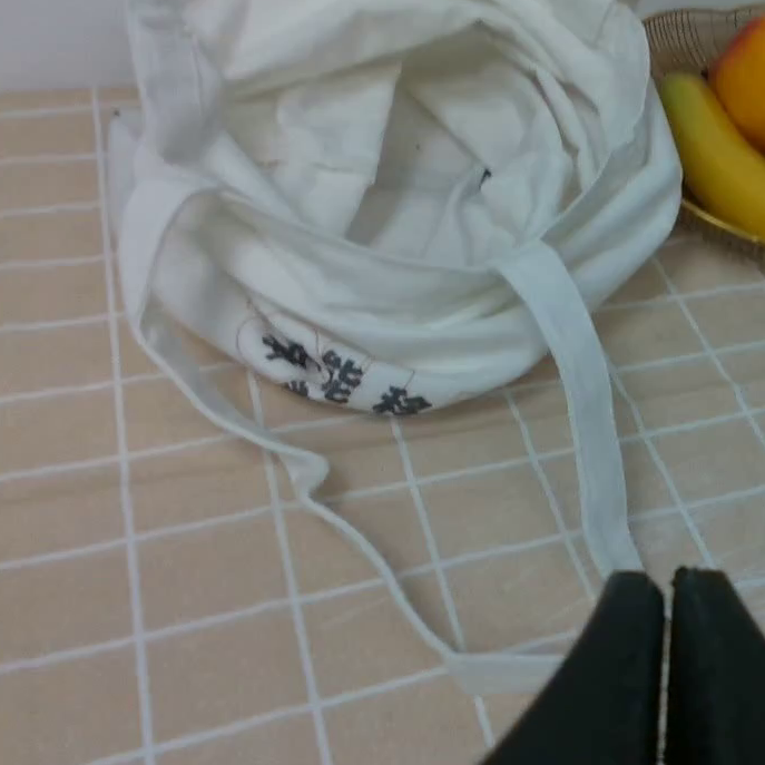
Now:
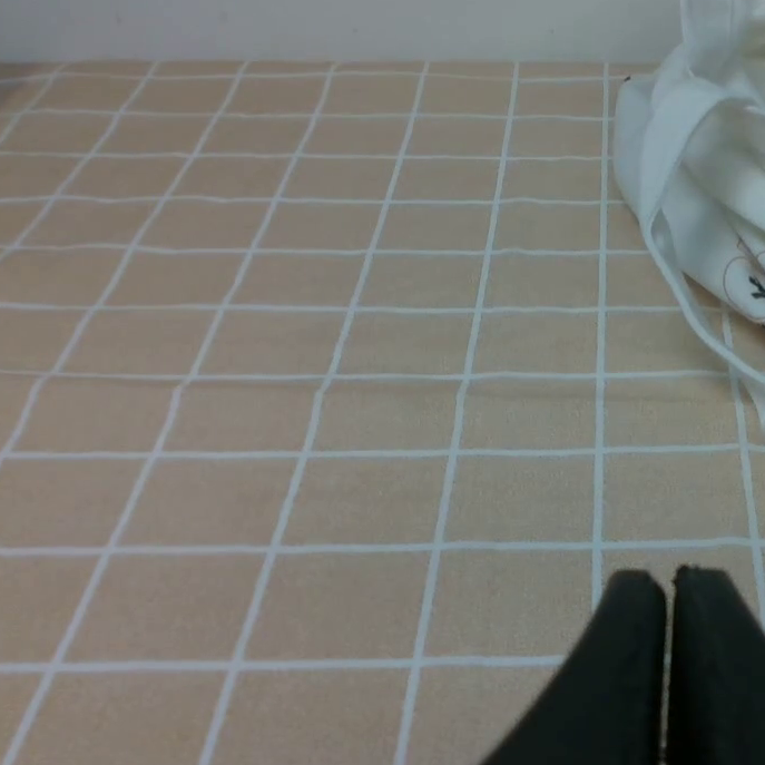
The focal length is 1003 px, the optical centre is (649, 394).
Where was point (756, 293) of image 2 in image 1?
[271, 354]
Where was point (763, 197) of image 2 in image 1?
[261, 264]
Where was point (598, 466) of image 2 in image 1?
[131, 555]
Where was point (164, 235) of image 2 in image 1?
out of view
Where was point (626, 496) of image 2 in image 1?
[163, 581]
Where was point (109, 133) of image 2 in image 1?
out of view
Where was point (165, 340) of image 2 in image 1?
out of view
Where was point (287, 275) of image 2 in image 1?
out of view
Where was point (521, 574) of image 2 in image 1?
[61, 686]
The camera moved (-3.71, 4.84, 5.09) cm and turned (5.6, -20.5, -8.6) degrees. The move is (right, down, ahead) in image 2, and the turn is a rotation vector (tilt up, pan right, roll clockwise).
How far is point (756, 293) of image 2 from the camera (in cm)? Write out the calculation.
In image 1: (271, 354)
Lens distortion: small
Corrected for the turn = (271, 354) rotated by (-5.6, 20.5, 8.6) degrees = (648, 426)
Disparity in y = 426 - 293 = 133 px
Pixels from centre = 426 - 394 = 32 px
Depth = (focal length × move down - pixels from centre × move ahead) / disparity = (1003 × 4.84 - 32 × 5.09) / 133 = (4854.52 - 162.88) / 133 = 4691.64 / 133 = 35.3 cm
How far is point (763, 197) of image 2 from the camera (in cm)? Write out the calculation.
In image 1: (261, 264)
Lens distortion: small
Corrected for the turn = (261, 264) rotated by (-5.6, 20.5, 8.6) degrees = (653, 342)
Disparity in y = 342 - 197 = 145 px
Pixels from centre = 342 - 394 = -52 px
Depth = (focal length × move down - pixels from centre × move ahead) / disparity = (1003 × 4.84 - (-52) × 5.09) / 145 = (4854.52 - (-264.68)) / 145 = 5119.2 / 145 = 35.3 cm
